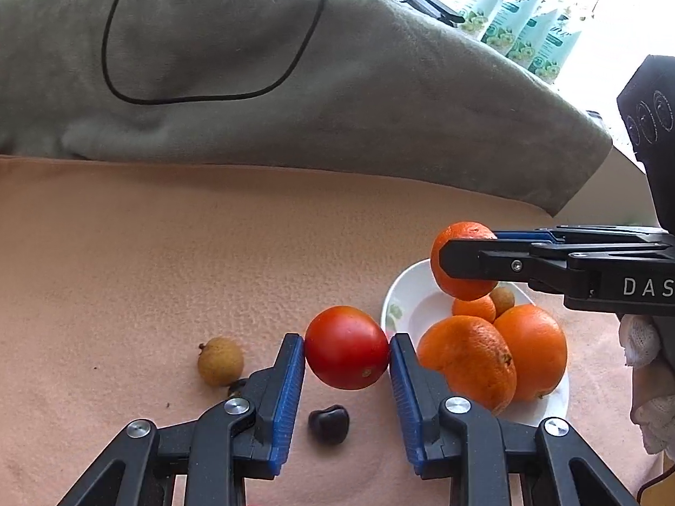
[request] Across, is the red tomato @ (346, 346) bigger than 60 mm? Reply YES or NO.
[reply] NO
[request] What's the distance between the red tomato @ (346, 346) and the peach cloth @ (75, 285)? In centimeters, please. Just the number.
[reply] 19.9
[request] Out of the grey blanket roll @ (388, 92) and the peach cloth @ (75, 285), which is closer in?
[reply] peach cloth
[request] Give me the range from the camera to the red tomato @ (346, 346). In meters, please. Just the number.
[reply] 0.109
